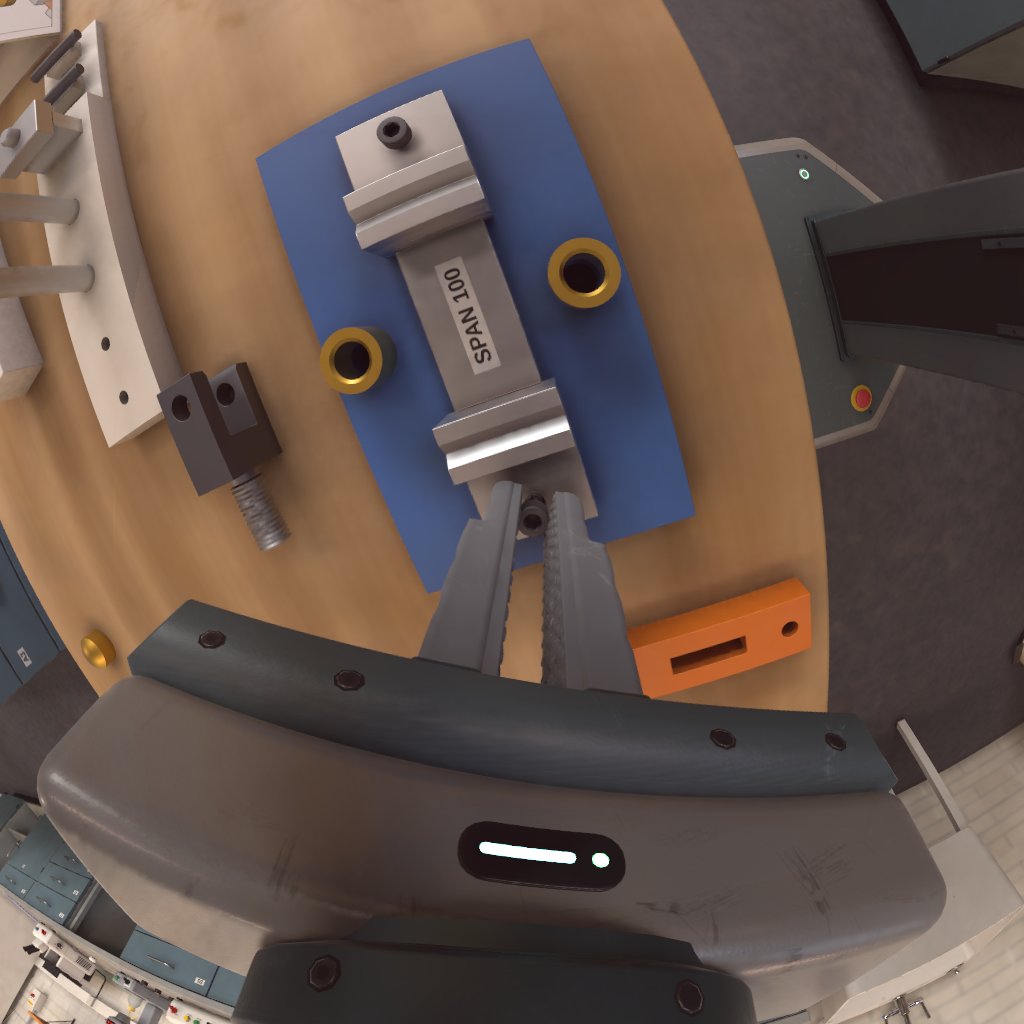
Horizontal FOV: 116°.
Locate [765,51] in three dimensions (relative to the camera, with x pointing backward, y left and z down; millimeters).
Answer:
(-702, -571, -1037)

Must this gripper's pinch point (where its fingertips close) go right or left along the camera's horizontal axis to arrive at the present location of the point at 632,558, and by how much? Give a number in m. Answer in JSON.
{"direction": "right", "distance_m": 0.056}

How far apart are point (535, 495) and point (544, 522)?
0.022m

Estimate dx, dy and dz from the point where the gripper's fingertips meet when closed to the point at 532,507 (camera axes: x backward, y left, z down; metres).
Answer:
(0.010, 0.001, -0.003)

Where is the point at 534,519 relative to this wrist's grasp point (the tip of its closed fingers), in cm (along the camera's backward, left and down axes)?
(0.3, 0.0, 0.2)

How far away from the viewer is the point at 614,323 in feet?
0.669

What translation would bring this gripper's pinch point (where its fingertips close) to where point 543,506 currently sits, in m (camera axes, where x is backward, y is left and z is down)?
(0.005, -0.004, -0.003)

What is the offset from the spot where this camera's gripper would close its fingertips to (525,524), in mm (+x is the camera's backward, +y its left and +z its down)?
(6, 3, 4)

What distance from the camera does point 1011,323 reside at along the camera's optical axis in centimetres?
31.6

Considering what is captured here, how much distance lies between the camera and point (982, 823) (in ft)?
3.673

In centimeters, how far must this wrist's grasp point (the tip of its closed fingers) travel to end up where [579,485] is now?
2.5

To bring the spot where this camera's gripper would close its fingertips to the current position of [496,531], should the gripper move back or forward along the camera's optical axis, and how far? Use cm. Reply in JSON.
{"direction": "back", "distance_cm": 5.4}

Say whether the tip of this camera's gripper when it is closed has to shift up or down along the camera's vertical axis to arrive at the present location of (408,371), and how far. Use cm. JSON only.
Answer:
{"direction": "up", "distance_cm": 6.3}

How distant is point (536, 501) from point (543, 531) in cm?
1.3

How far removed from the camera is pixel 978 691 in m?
1.279

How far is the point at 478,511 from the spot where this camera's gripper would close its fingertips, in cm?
2.9

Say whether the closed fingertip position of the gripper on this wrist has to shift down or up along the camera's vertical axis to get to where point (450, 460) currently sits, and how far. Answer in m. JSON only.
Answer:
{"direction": "up", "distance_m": 0.021}

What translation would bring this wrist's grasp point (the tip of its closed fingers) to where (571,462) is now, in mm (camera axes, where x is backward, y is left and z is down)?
(-5, -16, -22)

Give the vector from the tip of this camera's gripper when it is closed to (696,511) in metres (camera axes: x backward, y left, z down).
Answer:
(-0.045, -0.088, -0.001)
